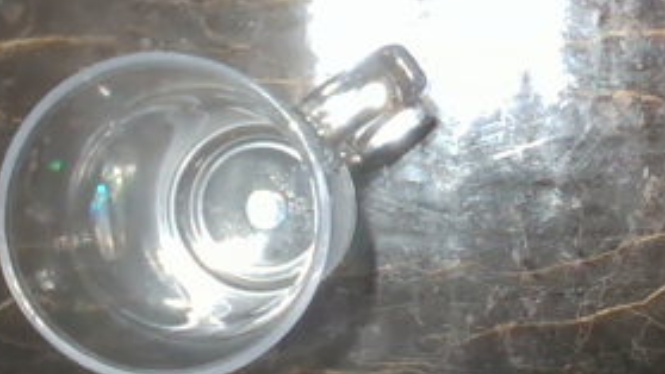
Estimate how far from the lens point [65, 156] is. 33.1 cm
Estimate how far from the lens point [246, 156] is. 43.0 cm
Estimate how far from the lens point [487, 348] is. 41.9 cm
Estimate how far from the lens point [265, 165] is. 42.8 cm
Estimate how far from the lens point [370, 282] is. 42.6 cm
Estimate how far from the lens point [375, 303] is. 42.5 cm
